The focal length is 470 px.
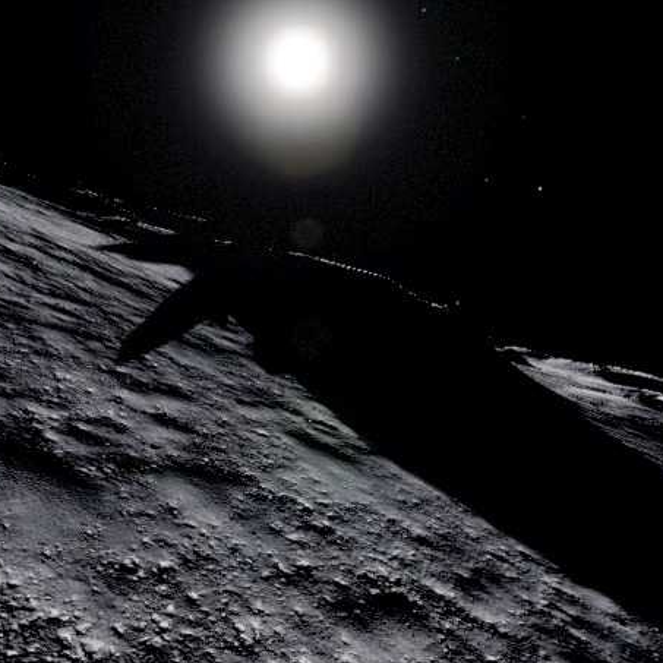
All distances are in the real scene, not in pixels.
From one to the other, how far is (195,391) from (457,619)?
4.68 meters

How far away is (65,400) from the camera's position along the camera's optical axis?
5.52m

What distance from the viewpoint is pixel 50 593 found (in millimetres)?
3143

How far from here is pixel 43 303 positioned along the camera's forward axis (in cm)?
854

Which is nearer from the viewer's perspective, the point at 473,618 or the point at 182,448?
the point at 473,618

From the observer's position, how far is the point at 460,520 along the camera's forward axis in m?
7.09

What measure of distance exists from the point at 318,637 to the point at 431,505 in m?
3.67

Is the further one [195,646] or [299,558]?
[299,558]

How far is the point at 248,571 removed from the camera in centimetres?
416

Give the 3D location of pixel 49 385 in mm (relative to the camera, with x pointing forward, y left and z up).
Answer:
(5691, 3483, -642)

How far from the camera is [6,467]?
404 centimetres

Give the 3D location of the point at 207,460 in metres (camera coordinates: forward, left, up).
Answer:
(5.62, 1.48, -1.48)

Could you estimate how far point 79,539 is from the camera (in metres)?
3.67

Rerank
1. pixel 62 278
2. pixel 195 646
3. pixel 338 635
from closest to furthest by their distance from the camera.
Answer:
pixel 195 646 → pixel 338 635 → pixel 62 278

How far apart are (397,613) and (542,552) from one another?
12.1ft

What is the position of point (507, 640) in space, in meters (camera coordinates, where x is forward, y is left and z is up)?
(4.84, -1.62, -2.85)

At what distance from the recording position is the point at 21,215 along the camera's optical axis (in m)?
18.0

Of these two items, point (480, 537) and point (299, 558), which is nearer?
point (299, 558)

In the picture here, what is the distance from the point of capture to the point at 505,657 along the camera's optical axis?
15.0ft

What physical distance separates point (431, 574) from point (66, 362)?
539 cm

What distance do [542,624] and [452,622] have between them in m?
1.30

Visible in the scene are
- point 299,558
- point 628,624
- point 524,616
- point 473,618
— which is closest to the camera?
point 299,558

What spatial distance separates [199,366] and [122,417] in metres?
3.18
